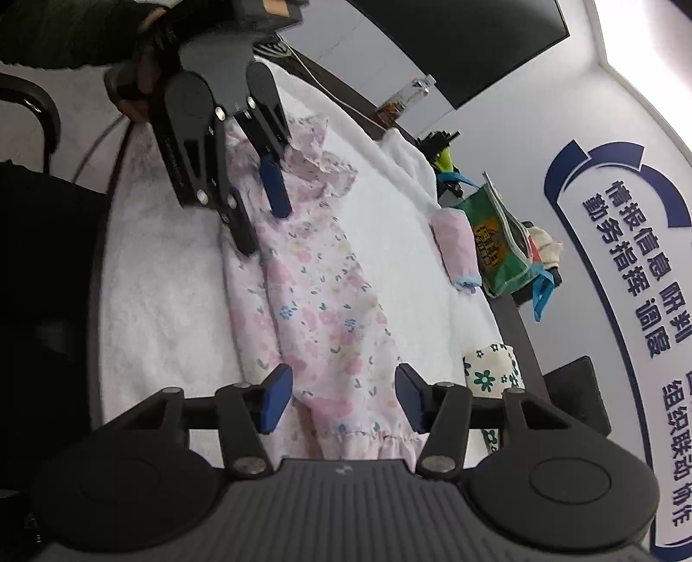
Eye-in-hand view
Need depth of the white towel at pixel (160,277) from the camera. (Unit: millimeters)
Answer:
The white towel at pixel (160,277) sits about 186 millimeters away.
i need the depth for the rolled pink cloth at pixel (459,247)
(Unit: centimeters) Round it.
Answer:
58 centimeters from the camera.
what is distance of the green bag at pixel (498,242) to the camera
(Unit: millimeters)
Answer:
Roughly 730 millimeters from the viewpoint.
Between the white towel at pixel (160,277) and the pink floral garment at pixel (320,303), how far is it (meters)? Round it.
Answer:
About 0.13 meters apart.
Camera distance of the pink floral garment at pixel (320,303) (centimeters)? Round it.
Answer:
The depth is 27 centimeters.
